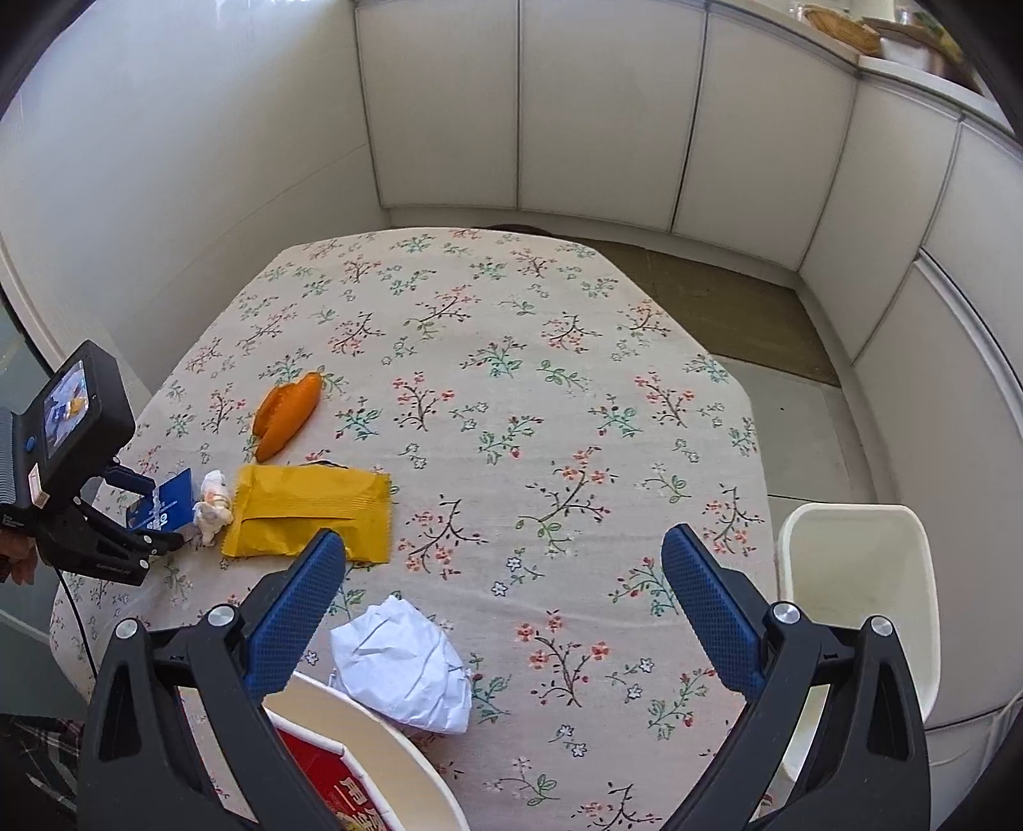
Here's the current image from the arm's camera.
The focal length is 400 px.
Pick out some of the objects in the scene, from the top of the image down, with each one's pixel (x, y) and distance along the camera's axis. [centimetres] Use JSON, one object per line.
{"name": "brown floor mat", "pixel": [734, 315], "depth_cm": 79.8}
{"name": "orange plastic object", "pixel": [285, 409], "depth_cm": 27.9}
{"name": "yellow packet", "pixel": [276, 509], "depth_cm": 23.0}
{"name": "small white figurine", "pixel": [213, 512], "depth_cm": 21.6}
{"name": "crumpled white paper", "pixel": [390, 659], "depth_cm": 14.7}

